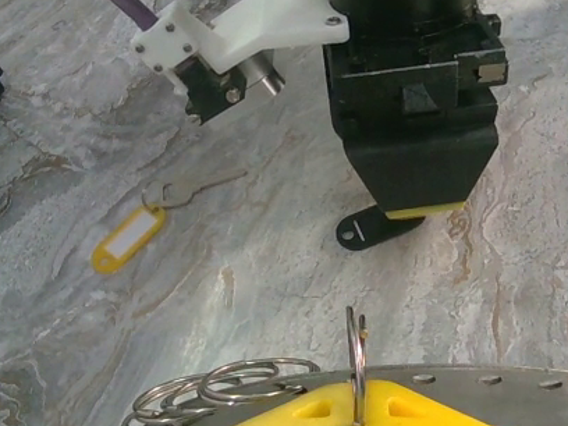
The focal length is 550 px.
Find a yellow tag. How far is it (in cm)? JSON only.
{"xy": [123, 244], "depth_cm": 30.2}
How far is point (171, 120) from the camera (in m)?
0.362
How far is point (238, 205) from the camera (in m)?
0.307
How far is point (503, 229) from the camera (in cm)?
27.0
